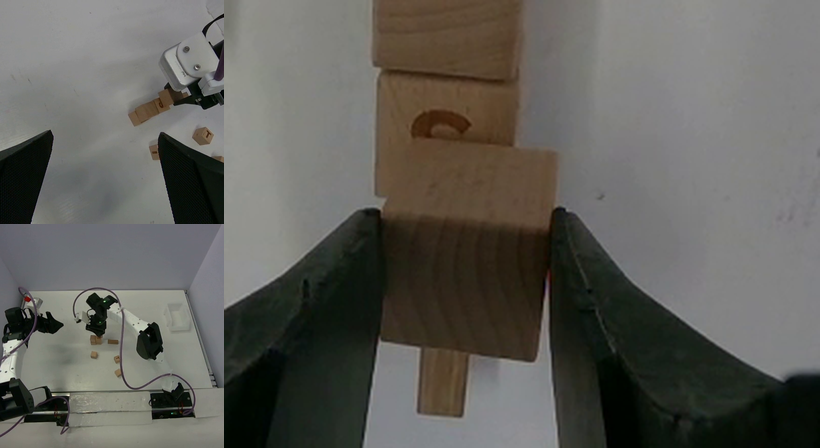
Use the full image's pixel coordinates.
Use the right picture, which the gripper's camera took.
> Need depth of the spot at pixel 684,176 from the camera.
24.2 cm.
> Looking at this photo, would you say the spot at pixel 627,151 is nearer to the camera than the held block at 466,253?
No.
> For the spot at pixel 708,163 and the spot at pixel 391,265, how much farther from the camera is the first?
9.4 cm.
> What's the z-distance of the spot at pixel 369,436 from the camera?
30.4 cm.
